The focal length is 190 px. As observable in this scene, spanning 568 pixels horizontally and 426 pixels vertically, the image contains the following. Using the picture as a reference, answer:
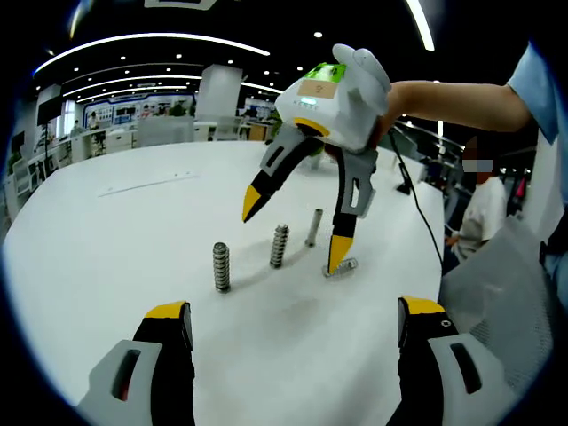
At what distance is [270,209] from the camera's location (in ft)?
1.204

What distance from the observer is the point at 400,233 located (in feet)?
1.264

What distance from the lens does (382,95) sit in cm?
9.4

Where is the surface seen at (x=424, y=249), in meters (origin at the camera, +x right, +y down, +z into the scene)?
(0.295, 0.076, 0.339)

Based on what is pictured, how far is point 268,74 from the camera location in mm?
4924

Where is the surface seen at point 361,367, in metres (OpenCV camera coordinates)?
(0.065, 0.142, 0.124)

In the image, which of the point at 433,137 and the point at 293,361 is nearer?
the point at 293,361

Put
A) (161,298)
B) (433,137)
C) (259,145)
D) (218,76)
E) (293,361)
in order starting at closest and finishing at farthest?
(293,361) → (161,298) → (259,145) → (218,76) → (433,137)

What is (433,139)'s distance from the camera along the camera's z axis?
4.287m

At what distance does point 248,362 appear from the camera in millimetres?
120

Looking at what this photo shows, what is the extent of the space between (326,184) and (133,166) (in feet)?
2.196

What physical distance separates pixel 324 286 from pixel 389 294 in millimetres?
95

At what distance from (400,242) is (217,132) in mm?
3166

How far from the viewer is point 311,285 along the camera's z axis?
216 millimetres

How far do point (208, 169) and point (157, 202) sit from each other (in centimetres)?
24.1

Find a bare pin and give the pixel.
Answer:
(312, 227)

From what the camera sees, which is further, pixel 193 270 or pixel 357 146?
pixel 193 270

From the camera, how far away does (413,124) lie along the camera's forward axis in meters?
4.691

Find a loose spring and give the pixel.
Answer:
(342, 264)
